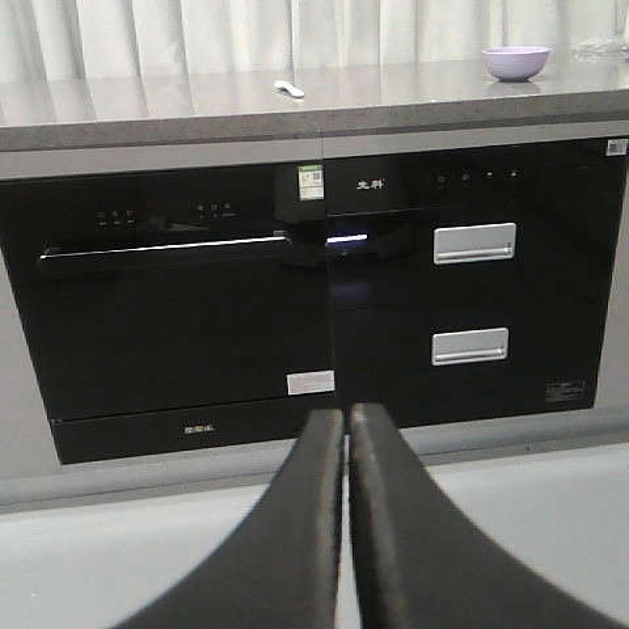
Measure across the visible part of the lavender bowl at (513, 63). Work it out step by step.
Real span ≈ 11.1 cm
Edges: (485, 63), (544, 63)
Span in pixels = 544 - 485 = 59 px
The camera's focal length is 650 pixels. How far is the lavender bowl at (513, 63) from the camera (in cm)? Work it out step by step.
Depth = focal length · real span / span in pixels = 650 · 11.1 / 59 = 122.3 cm
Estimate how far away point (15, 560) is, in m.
1.32
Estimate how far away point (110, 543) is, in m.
1.35
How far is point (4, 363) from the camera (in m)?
1.27
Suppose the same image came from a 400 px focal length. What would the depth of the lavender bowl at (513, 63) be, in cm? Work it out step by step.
Depth = focal length · real span / span in pixels = 400 · 11.1 / 59 = 75.3 cm
